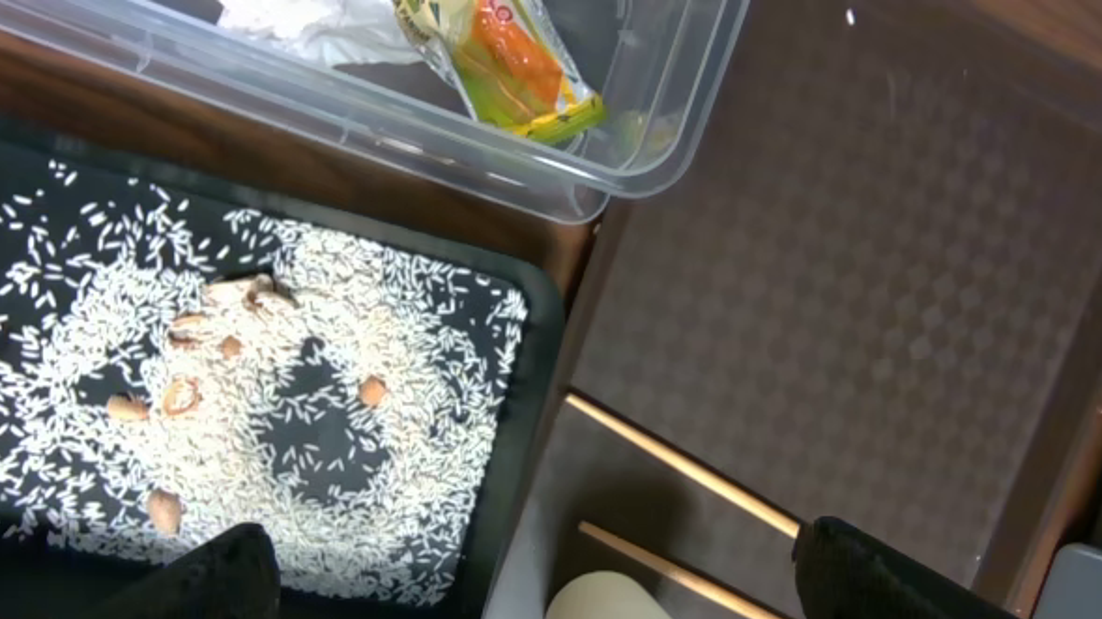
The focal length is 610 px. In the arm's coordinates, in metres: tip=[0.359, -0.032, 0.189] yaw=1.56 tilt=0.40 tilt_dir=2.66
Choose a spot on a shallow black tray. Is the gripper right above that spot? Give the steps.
Shallow black tray: pixel (537, 337)
Spot straight below the gripper: (450, 366)
Error right in the picture ≈ 0.041 m
Error up in the picture ≈ 0.013 m
Picture right, in the arm's axes = (cos(yaw), sin(yaw)) = (cos(1.56), sin(1.56)) = (0.011, 1.000)
Picture up, in the arm's axes = (-sin(yaw), cos(yaw)) = (-1.000, 0.011)
Move = error right × picture right + error up × picture up = 0.041 × (0.011, 1.000) + 0.013 × (-1.000, 0.011) = (-0.013, 0.041) m
Target = tip + move = (0.359, -0.032) + (-0.013, 0.041) = (0.346, 0.009) m
Distance to move = √((-0.013)² + 0.041²) = 0.043 m
Lined up (within 0.02 m)? 0.043 ≥ 0.02, so no
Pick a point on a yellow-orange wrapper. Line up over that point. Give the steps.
Yellow-orange wrapper: pixel (511, 66)
Spot straight below the gripper: (450, 366)
Error right in the picture ≈ 0.025 m
Error up in the picture ≈ 0.132 m
Picture right, in the arm's axes = (cos(yaw), sin(yaw)) = (cos(1.56), sin(1.56)) = (0.011, 1.000)
Picture up, in the arm's axes = (-sin(yaw), cos(yaw)) = (-1.000, 0.011)
Move = error right × picture right + error up × picture up = 0.025 × (0.011, 1.000) + 0.132 × (-1.000, 0.011) = (-0.132, 0.026) m
Target = tip + move = (0.359, -0.032) + (-0.132, 0.026) = (0.227, -0.006) m
Distance to move = √((-0.132)² + 0.026²) = 0.135 m
Lined up already (within 0.02 m)? 0.135 ≥ 0.02, so no
